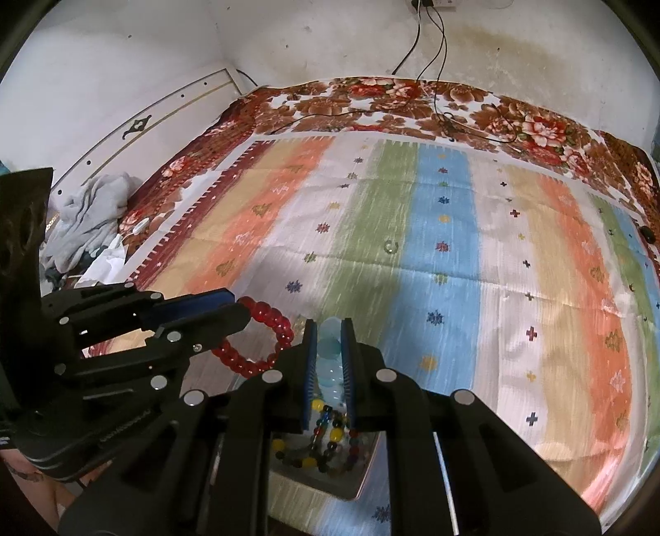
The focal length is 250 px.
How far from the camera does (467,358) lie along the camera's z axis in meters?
0.25

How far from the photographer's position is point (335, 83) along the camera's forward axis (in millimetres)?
853

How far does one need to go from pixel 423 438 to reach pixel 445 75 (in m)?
1.09

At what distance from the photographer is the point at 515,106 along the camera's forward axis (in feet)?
1.85

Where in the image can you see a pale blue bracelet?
[330,354]

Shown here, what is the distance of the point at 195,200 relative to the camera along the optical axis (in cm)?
54.1

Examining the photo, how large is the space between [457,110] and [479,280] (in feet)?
2.23

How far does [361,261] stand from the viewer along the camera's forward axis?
1.172ft

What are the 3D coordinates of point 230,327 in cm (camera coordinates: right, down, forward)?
(-5.3, 3.2, 12.5)

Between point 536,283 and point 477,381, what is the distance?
183mm

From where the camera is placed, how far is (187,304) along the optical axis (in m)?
0.12

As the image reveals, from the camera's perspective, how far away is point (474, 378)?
0.23 m

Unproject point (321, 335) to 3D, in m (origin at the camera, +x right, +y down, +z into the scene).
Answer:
(-0.004, 0.032, 0.117)

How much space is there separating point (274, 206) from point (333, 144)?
265mm

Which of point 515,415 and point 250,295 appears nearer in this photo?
point 515,415

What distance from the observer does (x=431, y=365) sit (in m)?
0.25

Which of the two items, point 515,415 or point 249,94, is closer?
point 515,415

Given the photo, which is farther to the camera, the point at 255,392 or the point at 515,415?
the point at 515,415
